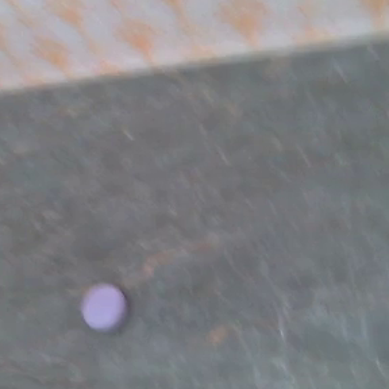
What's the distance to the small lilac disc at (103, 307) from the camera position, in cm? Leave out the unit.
55.3

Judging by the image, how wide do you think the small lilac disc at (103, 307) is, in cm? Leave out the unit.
5.1

